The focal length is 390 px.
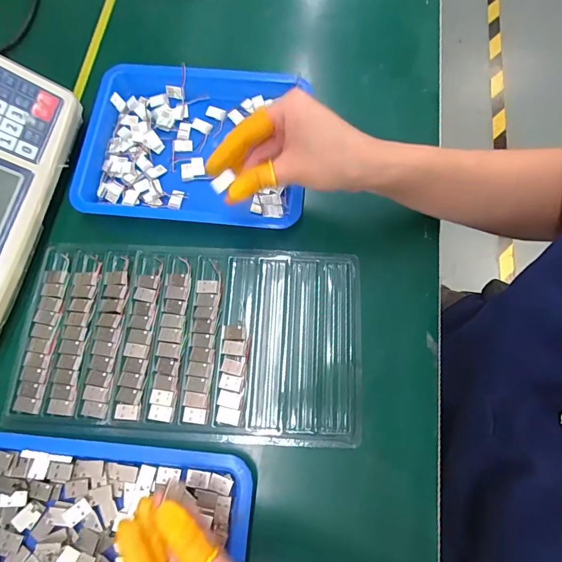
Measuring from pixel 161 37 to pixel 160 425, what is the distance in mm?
492

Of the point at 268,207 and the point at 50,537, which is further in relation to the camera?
the point at 268,207

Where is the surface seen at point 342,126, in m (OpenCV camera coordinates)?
(0.045, -0.113, 0.285)

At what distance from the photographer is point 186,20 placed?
503mm

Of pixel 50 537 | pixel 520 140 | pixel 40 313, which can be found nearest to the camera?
pixel 50 537

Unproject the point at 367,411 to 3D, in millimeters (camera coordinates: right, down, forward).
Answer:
(76, 115, 342)

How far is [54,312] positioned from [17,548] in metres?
0.180

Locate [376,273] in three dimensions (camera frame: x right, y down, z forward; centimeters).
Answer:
(9.7, -0.8, 39.9)

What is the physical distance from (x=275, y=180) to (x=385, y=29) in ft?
0.926

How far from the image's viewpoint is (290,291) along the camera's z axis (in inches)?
14.12

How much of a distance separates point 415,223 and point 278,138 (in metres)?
0.158

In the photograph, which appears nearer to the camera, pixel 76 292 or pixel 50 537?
pixel 50 537

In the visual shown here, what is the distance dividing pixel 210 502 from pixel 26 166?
0.331 metres

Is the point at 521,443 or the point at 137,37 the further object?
the point at 137,37

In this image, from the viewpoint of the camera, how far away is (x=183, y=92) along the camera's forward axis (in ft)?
1.365

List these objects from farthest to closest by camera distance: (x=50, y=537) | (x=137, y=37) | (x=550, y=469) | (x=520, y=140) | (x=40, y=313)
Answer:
1. (x=520, y=140)
2. (x=137, y=37)
3. (x=40, y=313)
4. (x=50, y=537)
5. (x=550, y=469)

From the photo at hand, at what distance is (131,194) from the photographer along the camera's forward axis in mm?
381

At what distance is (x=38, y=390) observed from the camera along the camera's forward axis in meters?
0.327

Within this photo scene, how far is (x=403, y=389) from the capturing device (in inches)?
13.48

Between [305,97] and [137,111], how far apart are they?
21.8 cm

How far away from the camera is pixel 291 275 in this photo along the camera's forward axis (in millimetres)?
360

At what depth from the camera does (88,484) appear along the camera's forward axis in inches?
11.81

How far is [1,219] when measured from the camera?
0.339 metres
